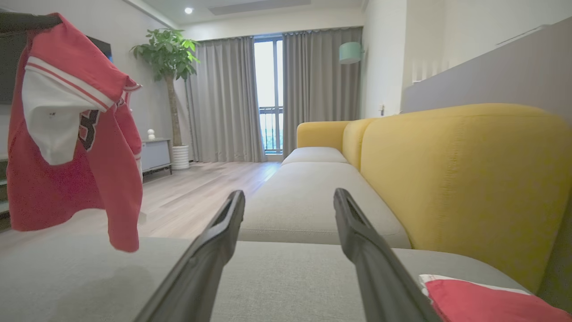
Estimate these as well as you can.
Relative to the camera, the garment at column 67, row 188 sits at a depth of 307mm.
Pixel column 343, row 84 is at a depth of 3505mm.
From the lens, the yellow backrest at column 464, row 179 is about 502mm away.
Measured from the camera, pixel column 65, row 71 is 234mm away.
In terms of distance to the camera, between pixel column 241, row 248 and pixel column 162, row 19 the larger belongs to pixel column 162, row 19.
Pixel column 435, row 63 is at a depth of 1557mm.
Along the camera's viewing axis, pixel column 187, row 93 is 3882mm out.
